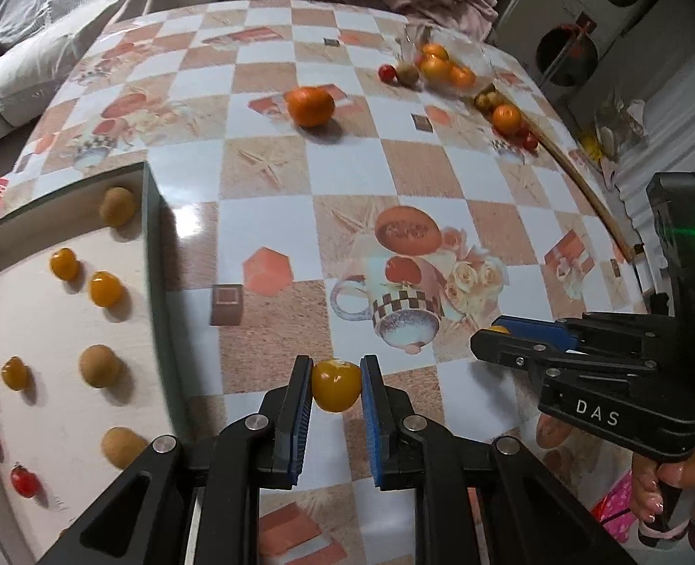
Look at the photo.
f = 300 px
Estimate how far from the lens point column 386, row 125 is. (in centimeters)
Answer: 25.3 centimeters.
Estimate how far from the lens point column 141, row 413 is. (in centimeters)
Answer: 13.0 centimeters.
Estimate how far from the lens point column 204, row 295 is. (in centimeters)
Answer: 16.8 centimeters.
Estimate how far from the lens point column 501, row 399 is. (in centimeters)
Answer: 18.8 centimeters.
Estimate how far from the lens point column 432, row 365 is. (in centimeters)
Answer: 18.6 centimeters.
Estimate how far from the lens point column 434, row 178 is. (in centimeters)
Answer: 24.1 centimeters.
